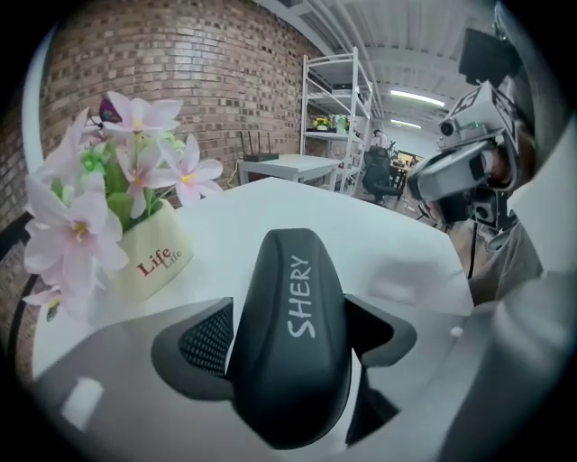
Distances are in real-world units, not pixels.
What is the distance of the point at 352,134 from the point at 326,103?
0.591 metres

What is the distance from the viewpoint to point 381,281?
0.465ft

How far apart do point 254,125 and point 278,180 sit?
0.880 metres

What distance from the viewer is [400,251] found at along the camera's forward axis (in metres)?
0.183

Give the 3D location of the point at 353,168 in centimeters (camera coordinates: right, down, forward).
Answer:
(93.9, -82.8, 168.9)

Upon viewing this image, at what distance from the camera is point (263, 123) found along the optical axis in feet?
3.356

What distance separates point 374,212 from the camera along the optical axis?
289 millimetres

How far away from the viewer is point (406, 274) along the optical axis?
0.145 meters

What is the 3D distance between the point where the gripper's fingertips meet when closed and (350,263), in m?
0.096

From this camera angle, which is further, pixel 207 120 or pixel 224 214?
pixel 207 120

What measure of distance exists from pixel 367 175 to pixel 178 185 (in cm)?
244.8

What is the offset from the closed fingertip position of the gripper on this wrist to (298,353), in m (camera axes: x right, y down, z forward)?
(-0.002, 0.011, -0.055)

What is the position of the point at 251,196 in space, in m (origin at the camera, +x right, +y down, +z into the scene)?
(-0.090, -0.083, 0.346)

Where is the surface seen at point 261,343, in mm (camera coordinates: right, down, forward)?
(-13, 62, 59)

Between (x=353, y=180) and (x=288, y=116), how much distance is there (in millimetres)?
1370

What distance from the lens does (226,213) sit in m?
0.269

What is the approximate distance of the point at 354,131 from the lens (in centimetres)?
134.2

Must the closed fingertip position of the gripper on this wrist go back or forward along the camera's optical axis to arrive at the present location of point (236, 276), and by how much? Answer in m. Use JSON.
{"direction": "forward", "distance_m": 0.037}

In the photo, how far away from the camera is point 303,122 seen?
131.3cm

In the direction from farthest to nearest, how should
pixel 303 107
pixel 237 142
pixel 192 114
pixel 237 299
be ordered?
pixel 303 107 > pixel 237 142 > pixel 192 114 > pixel 237 299

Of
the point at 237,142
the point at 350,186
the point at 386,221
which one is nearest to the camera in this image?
the point at 386,221

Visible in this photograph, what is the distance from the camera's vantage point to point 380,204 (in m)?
2.097

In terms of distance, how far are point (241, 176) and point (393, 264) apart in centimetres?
112.5

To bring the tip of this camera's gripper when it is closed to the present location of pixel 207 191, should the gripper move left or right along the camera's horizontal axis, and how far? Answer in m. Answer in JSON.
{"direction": "left", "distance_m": 0.071}

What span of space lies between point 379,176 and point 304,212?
231.2cm

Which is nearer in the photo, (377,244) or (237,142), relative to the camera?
(377,244)

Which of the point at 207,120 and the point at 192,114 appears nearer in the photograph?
the point at 192,114
